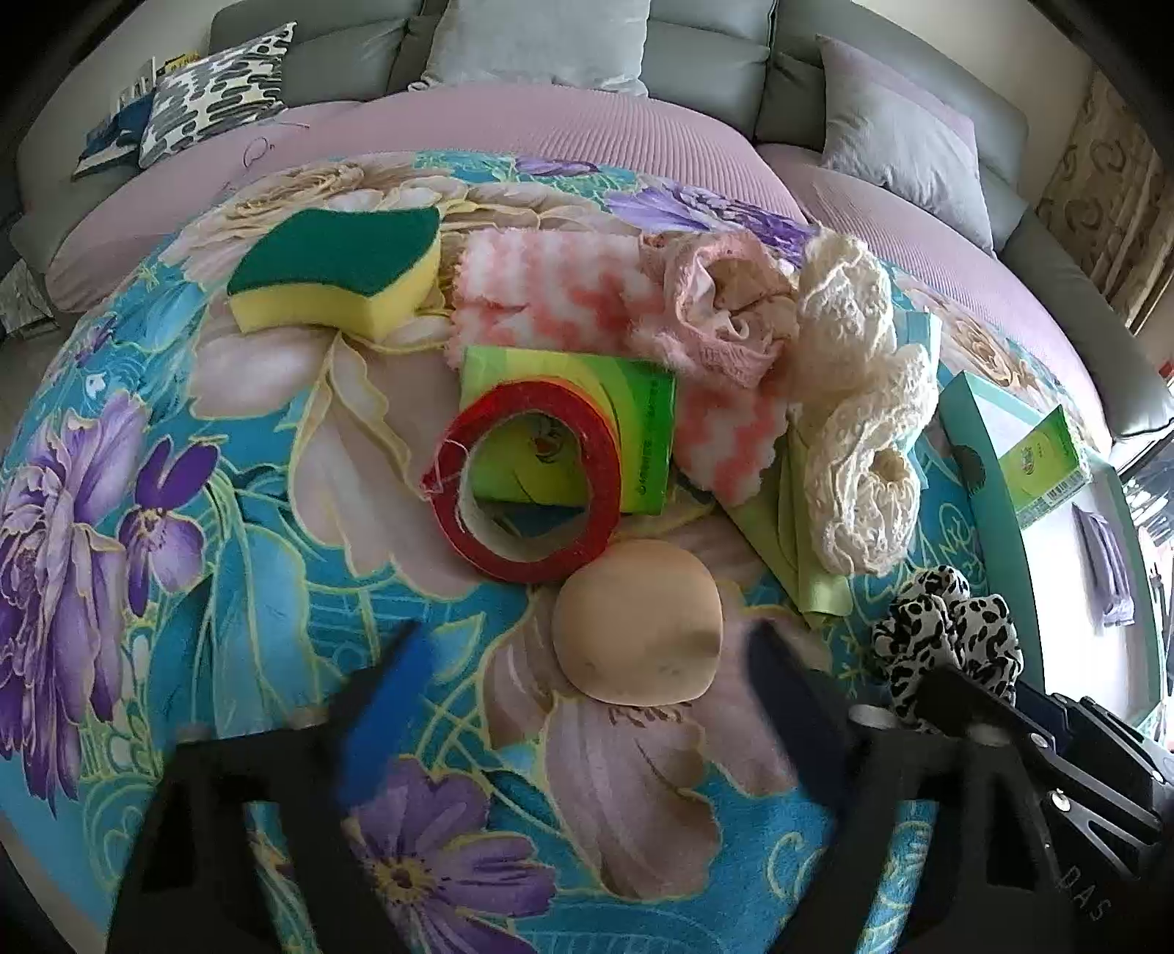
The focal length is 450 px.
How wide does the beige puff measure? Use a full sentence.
The real width of the beige puff is roughly 0.049 meters.
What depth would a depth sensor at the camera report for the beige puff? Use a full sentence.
The depth of the beige puff is 0.121 meters.
